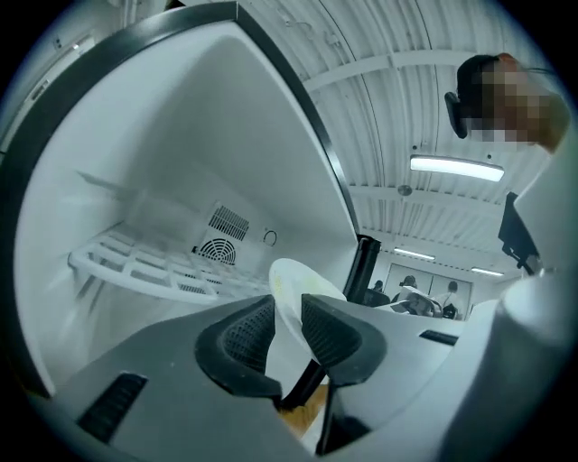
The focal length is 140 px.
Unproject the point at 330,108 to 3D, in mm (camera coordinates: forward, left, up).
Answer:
(1880, -713, 2190)

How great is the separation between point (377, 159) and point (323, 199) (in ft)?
10.407

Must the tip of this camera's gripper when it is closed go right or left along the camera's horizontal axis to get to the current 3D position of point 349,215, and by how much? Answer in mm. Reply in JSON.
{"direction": "right", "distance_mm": 97}

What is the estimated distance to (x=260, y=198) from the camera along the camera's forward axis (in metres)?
0.281

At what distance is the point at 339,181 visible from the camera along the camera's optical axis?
17.3 cm

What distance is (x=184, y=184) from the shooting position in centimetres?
19.5

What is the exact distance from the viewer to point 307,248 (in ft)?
1.200

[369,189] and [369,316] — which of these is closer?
[369,316]

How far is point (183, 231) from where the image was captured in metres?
0.209

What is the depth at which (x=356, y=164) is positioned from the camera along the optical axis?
2793mm

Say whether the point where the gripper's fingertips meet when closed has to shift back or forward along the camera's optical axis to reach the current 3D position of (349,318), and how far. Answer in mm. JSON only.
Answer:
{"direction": "back", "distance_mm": 42}

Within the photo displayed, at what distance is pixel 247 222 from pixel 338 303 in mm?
271

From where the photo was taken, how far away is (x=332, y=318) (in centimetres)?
7.2

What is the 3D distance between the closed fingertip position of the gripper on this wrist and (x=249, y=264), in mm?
256

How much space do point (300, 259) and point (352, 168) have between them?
338.2cm

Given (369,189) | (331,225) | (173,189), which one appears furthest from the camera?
(369,189)

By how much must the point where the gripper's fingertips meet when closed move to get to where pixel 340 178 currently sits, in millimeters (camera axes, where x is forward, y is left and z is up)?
(64, -62, 127)

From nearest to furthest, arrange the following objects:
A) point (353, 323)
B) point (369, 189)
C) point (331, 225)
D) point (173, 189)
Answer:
point (353, 323) < point (173, 189) < point (331, 225) < point (369, 189)

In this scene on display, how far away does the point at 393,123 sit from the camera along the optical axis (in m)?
1.555

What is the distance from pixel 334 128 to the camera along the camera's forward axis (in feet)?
7.271

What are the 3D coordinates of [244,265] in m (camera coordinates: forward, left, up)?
(0.326, 0.115, -0.087)

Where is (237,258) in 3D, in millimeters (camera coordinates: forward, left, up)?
(308, 124, -65)

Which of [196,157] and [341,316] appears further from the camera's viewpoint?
[196,157]

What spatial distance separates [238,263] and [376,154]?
319.7cm

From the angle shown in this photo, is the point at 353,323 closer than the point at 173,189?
Yes

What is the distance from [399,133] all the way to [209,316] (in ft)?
9.958

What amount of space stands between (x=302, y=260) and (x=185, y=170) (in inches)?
13.07
